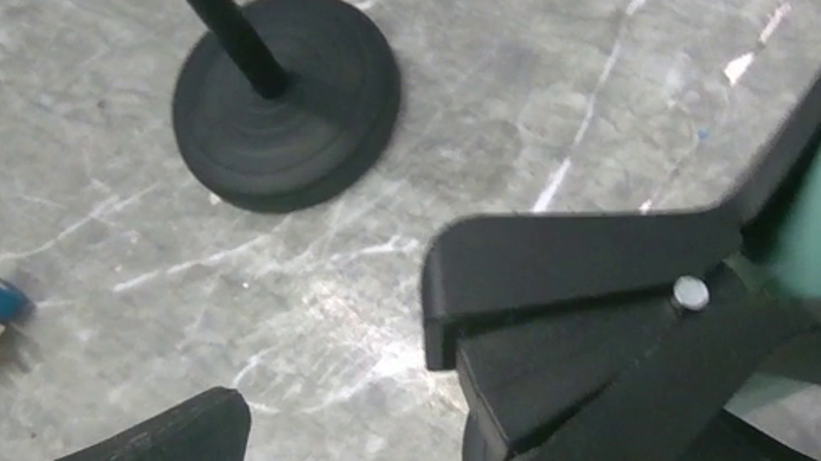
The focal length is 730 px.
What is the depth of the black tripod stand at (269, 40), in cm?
37.1
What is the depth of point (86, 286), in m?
0.36
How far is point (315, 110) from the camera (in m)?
0.34
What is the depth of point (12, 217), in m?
0.38
